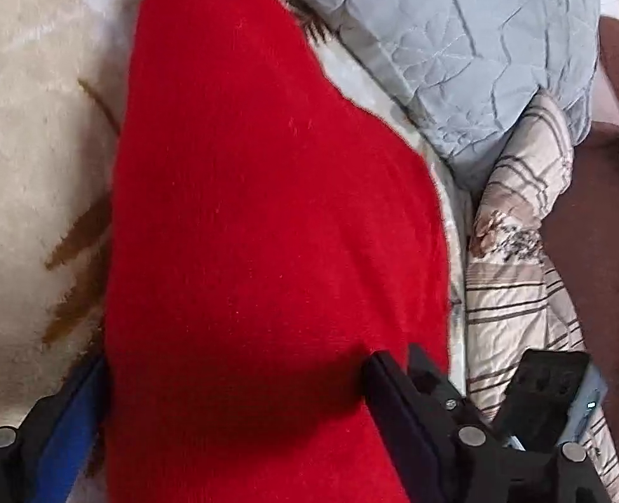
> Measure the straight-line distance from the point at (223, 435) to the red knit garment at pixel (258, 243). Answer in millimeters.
54 millimeters
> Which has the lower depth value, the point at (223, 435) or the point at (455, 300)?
the point at (223, 435)
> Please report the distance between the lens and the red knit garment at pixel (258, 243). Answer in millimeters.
108 millimeters
